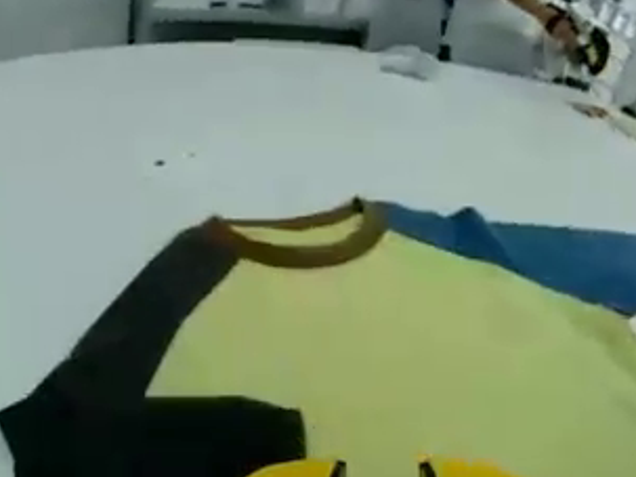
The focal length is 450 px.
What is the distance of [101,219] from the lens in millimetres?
300

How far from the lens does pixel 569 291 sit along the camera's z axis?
1.027 feet

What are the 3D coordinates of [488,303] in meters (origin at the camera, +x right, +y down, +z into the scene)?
(0.114, 0.044, 0.284)

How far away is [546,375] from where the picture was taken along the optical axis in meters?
0.235

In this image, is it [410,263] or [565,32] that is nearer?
[410,263]

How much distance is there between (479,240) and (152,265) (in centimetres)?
24.9

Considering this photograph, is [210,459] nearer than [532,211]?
Yes

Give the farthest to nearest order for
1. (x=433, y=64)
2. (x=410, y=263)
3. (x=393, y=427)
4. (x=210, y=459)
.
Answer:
1. (x=433, y=64)
2. (x=410, y=263)
3. (x=393, y=427)
4. (x=210, y=459)

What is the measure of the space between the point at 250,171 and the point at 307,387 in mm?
234

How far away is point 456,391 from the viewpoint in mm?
218

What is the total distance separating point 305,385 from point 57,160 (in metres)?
0.321

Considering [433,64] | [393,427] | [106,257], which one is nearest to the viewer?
[393,427]

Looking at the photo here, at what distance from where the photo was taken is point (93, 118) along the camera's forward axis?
1.502 ft

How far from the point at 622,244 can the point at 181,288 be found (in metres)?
0.437

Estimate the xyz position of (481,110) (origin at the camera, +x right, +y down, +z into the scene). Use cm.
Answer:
(30.3, -24.7, 78.1)

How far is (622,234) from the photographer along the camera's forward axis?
16.82 inches

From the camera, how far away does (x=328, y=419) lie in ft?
0.638

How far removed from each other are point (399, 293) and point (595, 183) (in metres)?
0.467

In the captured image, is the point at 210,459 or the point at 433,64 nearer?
the point at 210,459

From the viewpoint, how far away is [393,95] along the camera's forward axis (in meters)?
0.725

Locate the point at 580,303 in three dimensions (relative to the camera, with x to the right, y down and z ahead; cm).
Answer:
(19.8, 4.9, 29.4)

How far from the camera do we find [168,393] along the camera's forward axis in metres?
0.189

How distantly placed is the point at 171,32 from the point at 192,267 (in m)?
2.326
